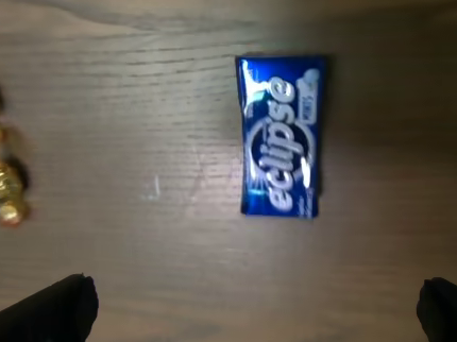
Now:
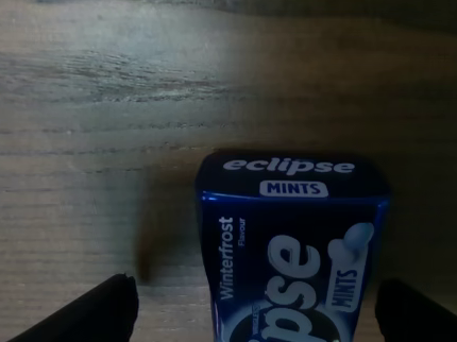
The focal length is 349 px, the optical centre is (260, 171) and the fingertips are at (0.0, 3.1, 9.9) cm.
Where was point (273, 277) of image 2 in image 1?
[271, 102]
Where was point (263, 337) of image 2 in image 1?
[268, 143]
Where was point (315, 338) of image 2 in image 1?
[295, 143]
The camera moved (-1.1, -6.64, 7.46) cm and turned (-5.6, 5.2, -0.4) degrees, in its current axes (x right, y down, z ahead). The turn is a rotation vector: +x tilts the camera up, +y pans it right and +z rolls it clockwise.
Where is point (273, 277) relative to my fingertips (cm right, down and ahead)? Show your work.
Match in image 1: (271, 102)
Lens distortion: small
Corrected for the turn = (271, 102) rotated by (5.6, -5.2, 0.4) degrees = (240, 66)
Parallax in y = 66 - 277 = -211 px
Pixels from centre = 66 - 171 = -105 px
Depth = (focal length * move down - pixels from centre * move ahead) / parallax = (349 * (-6.64) - (-105) * 7.46) / (-211) = (-2317.36 - (-783.3)) / (-211) = -1534.06 / (-211) = 7.3 cm
Right of the camera = (x - centre x) * depth / focal length = (273 - 260) * 7.3 / 349 = 0.3 cm
Down from the camera = (y - centre y) * depth / focal length = (277 - 171) * 7.3 / 349 = 2.2 cm
Offset = (right, down, depth) - fingertips = (0.3, 2.2, 7.3) - (0.0, 3.1, 9.9) = (0.3, -0.9, -2.6) cm
If I closed now, would that point be between the fingertips? no
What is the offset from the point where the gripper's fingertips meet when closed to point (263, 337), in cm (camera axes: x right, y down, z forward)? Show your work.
Match in image 1: (268, 143)
Lens distortion: small
Corrected for the turn = (268, 143) rotated by (5.6, -5.2, 0.4) degrees = (236, 108)
Parallax in y = 108 - 337 = -229 px
Pixels from centre = 108 - 171 = -63 px
Depth = (focal length * move down - pixels from centre * move ahead) / parallax = (349 * (-6.64) - (-63) * 7.46) / (-229) = (-2317.36 - (-469.98)) / (-229) = -1847.38 / (-229) = 8.1 cm
Right of the camera = (x - centre x) * depth / focal length = (263 - 260) * 8.1 / 349 = 0.1 cm
Down from the camera = (y - centre y) * depth / focal length = (337 - 171) * 8.1 / 349 = 3.9 cm
Offset = (right, down, depth) - fingertips = (0.1, 3.9, 8.1) - (0.0, 3.1, 9.9) = (0.1, 0.8, -1.8) cm
If I closed now, would that point be between the fingertips? yes
